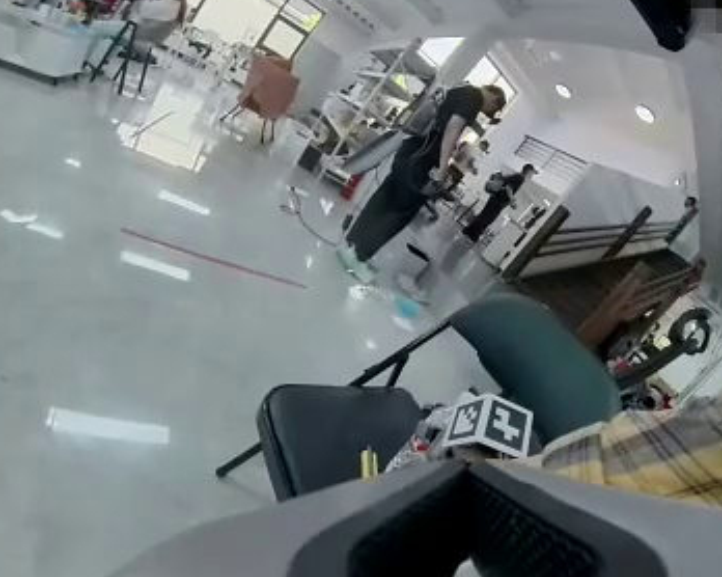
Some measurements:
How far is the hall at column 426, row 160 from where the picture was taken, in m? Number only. 1.87
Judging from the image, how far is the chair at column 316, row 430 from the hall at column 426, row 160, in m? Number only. 1.76
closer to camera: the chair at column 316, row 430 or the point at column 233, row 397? chair at column 316, row 430
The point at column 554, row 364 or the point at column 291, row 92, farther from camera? point at column 291, row 92
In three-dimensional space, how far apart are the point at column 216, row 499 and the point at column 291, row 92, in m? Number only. 3.93
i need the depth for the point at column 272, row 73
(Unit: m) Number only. 3.23
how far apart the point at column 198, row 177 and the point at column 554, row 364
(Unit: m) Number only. 2.44
